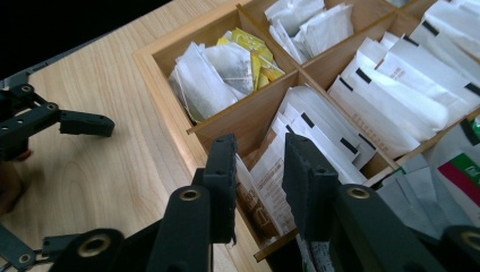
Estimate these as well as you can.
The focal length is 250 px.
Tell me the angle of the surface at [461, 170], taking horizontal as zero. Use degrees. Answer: 70
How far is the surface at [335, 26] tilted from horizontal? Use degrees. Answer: 47
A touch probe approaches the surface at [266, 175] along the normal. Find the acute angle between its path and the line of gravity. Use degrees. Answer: 47
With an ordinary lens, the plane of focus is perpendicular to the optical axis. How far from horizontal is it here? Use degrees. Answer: 27
